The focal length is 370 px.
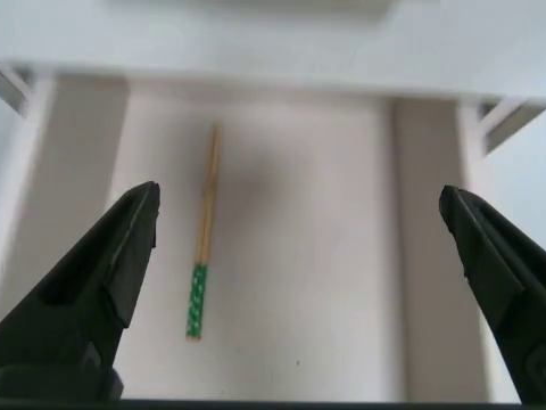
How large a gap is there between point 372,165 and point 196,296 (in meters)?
0.24

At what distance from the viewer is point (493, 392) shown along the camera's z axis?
0.794 ft

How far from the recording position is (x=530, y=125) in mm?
321

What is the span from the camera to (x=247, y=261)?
38.7 centimetres

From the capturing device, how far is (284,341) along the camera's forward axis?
365mm

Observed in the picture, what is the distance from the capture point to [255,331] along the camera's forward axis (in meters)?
0.37

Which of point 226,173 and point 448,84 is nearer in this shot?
point 448,84

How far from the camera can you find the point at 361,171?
41.8cm

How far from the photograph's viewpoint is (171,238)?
1.287 ft

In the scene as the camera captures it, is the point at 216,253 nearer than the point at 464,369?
No

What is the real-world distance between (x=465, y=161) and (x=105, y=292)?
10.97 inches

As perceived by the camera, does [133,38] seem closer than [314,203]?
Yes

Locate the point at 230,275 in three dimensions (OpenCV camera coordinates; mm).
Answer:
(-44, 72, 383)

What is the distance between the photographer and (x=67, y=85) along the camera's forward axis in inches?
12.10

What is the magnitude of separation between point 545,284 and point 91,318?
99 millimetres

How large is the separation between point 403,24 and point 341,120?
22.7 centimetres

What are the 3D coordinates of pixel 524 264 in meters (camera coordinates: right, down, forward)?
(0.060, 0.014, 0.087)

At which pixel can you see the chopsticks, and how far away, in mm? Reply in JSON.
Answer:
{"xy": [201, 253], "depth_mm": 386}
